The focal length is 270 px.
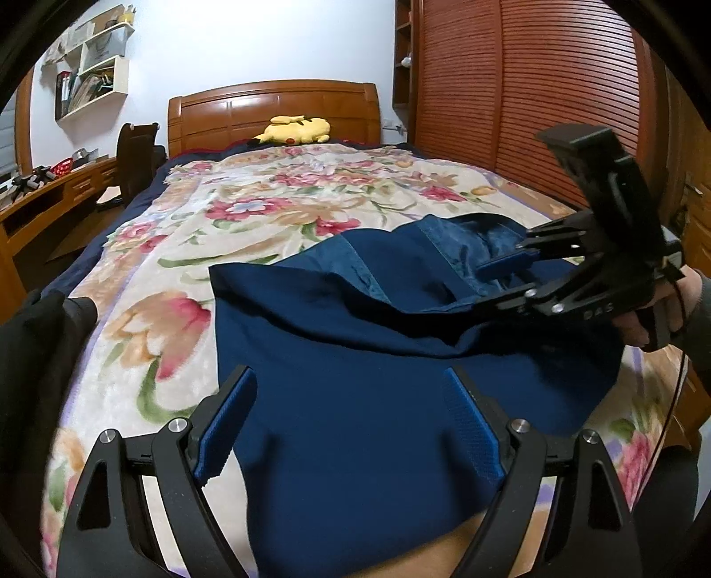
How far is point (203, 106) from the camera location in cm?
123.1

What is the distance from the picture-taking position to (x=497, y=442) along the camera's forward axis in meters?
0.06

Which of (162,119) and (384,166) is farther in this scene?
(162,119)

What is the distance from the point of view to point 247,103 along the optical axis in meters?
1.32

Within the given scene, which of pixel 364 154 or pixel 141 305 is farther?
pixel 364 154

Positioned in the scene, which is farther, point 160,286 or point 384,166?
point 384,166

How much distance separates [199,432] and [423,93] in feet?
6.05

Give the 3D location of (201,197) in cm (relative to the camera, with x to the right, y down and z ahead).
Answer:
(-44.9, -30.6, 71.0)

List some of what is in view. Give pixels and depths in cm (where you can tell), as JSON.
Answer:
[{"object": "floral-blanketed bed", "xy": [266, 209], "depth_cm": 56.7}, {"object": "large navy garment", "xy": [333, 347], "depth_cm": 21.2}, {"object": "black garment", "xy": [35, 355]}, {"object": "yellow plush toy", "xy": [297, 128], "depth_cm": 135.5}, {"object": "slatted wardrobe", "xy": [511, 111], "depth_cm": 79.6}, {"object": "wooden headboard", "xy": [275, 102], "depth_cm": 137.8}]

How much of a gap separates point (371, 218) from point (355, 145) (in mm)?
1272

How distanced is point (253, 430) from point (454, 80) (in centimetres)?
162.0

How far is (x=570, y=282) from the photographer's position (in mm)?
123

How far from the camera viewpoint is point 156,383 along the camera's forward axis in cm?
19.6

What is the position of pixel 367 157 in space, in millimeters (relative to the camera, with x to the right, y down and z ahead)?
(94, -708, 1252)

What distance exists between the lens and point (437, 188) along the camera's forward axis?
730mm

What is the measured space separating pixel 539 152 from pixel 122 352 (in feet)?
4.19

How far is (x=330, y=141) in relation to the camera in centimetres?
144.9

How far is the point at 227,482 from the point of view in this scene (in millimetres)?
135
